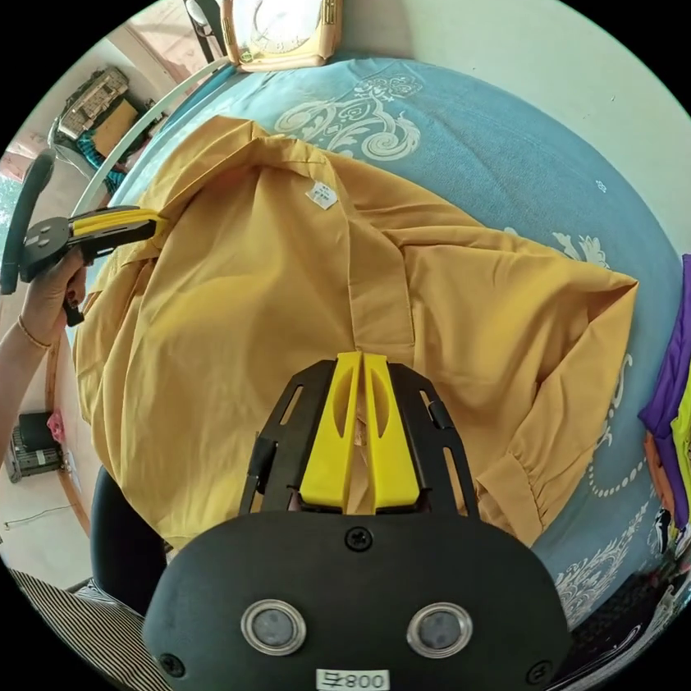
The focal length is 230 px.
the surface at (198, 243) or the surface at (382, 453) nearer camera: The surface at (382, 453)
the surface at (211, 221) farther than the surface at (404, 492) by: 16 centimeters
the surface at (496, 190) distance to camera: 17 centimeters
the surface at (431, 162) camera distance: 19 centimeters
